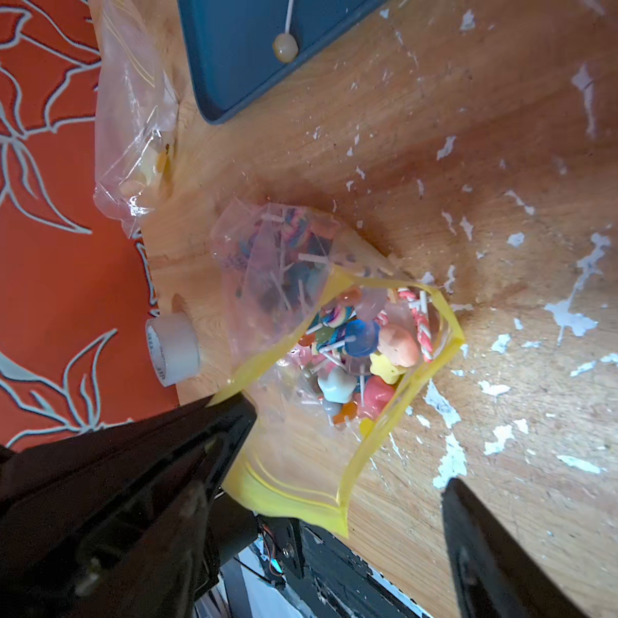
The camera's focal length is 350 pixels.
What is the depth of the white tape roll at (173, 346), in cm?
46.7
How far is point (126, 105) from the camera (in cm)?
37.3
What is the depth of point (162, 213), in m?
0.489
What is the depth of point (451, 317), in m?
0.159
